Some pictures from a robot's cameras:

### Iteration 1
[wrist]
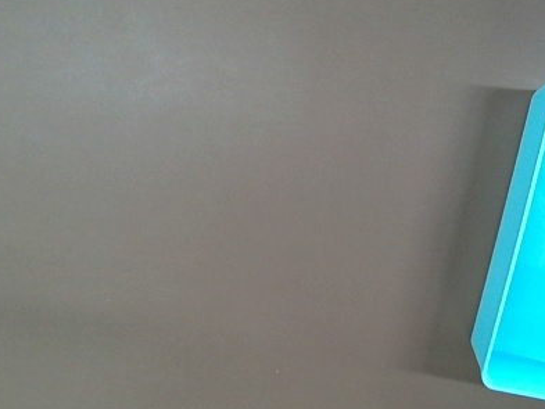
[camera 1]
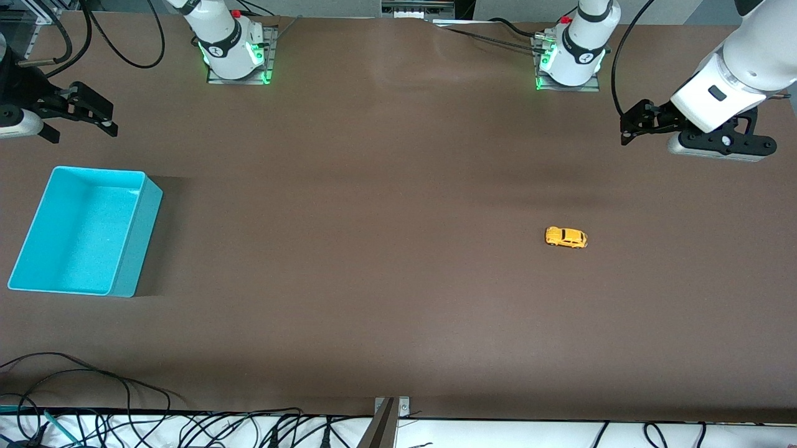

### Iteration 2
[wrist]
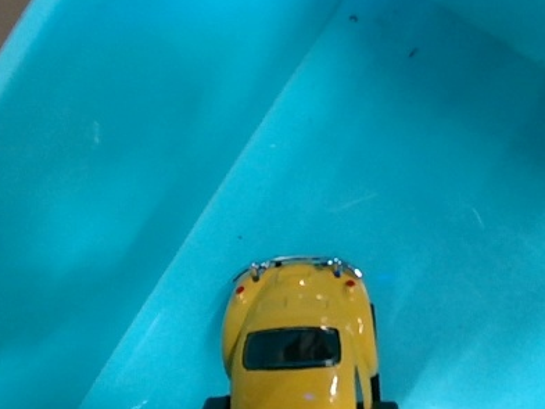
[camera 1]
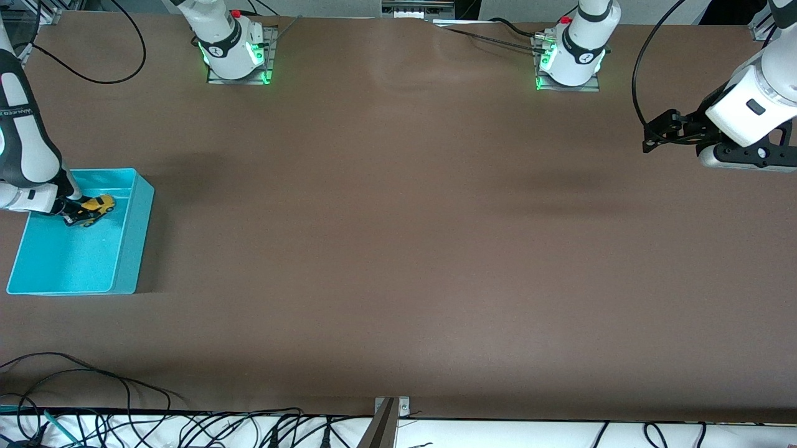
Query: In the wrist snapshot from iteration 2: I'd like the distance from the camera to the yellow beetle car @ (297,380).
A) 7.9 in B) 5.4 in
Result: B) 5.4 in
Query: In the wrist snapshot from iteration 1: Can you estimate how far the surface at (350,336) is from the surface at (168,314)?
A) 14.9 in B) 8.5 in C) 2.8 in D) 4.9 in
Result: B) 8.5 in
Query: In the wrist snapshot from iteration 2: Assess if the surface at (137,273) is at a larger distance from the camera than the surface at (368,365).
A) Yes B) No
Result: A) Yes
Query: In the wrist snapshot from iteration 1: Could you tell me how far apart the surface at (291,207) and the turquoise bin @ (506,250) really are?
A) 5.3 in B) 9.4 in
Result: B) 9.4 in
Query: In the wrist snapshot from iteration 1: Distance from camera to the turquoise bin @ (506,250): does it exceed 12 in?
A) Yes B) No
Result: A) Yes
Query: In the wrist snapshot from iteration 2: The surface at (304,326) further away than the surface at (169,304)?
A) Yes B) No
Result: B) No
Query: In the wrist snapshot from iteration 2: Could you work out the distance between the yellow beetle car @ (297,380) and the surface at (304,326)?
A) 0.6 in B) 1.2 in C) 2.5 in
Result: A) 0.6 in
